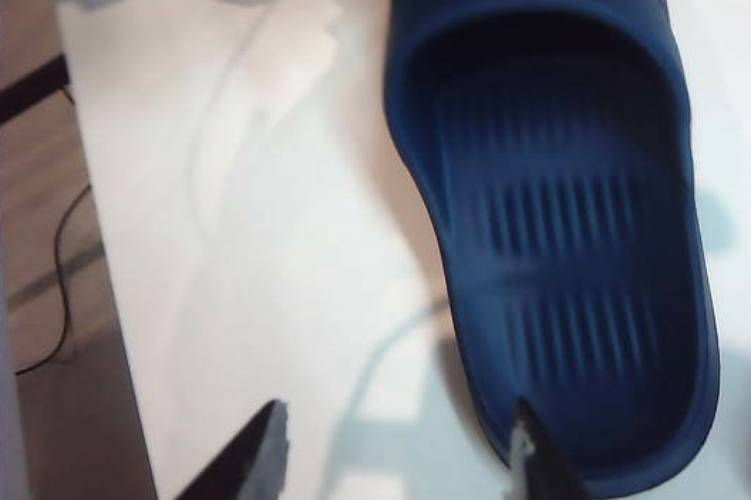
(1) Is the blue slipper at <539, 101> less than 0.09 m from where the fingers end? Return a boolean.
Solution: false
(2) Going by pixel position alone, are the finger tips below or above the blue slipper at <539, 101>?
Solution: below
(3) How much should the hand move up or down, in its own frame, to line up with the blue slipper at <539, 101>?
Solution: down: 0.032 m
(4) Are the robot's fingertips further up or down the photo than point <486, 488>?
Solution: up
